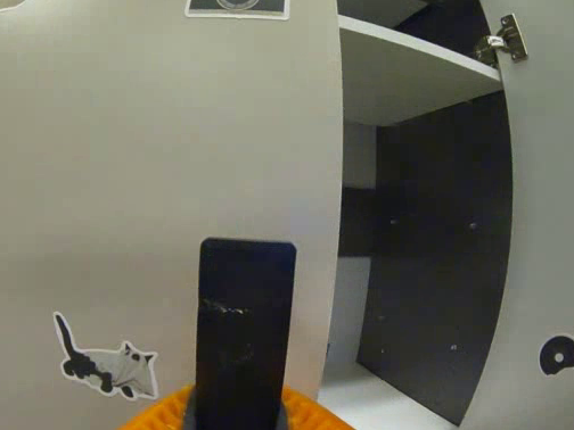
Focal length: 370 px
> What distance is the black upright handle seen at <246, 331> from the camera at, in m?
0.130 meters
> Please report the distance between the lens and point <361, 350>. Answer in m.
0.565 meters
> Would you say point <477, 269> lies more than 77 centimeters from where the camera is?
No
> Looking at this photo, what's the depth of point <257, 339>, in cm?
13.0 centimeters
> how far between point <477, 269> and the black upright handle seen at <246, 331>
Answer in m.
0.323 meters
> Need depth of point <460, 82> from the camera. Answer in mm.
323 millimeters
